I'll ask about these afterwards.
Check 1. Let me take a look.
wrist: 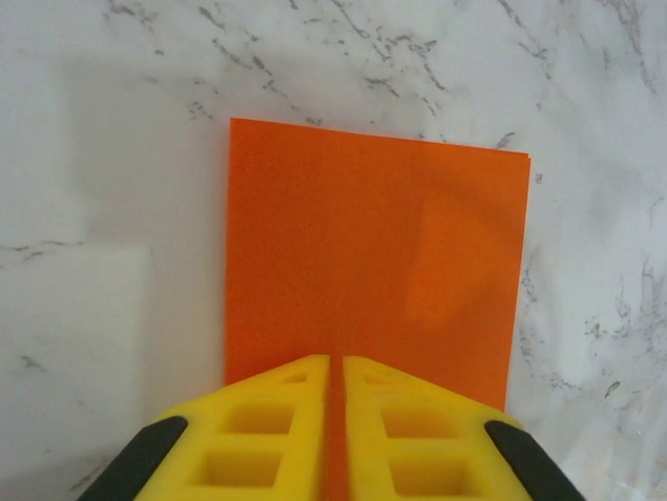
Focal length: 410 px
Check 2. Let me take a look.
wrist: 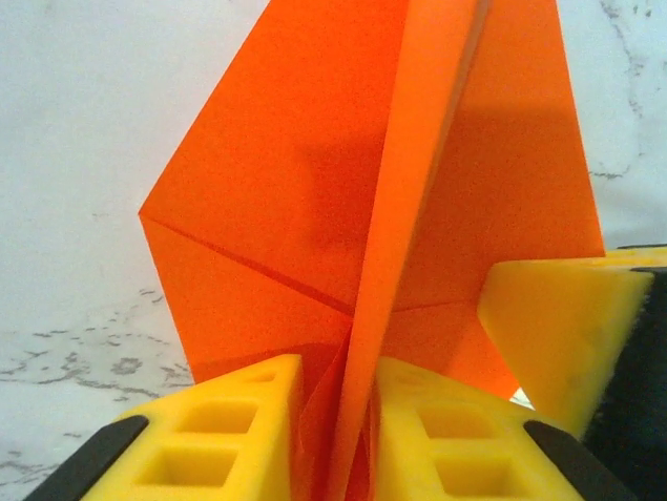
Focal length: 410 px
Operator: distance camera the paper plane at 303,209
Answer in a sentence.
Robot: The paper plane at 303,209 sits 3.7 inches from the camera.
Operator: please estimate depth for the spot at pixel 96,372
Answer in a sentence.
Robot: The distance between the lens and the spot at pixel 96,372 is 3.6 inches.
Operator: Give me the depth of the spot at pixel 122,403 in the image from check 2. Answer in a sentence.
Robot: Along the camera's viewing axis, the spot at pixel 122,403 in the image from check 2 is 3.6 inches out.
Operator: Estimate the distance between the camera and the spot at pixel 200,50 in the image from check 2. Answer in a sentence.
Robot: Measured from the camera, the spot at pixel 200,50 in the image from check 2 is 3.5 inches away.
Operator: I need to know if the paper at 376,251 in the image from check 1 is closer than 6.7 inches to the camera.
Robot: yes
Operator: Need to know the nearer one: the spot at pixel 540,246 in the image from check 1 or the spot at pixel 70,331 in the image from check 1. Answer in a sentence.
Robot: Between the spot at pixel 540,246 in the image from check 1 and the spot at pixel 70,331 in the image from check 1, the lens is nearest to the spot at pixel 70,331 in the image from check 1.
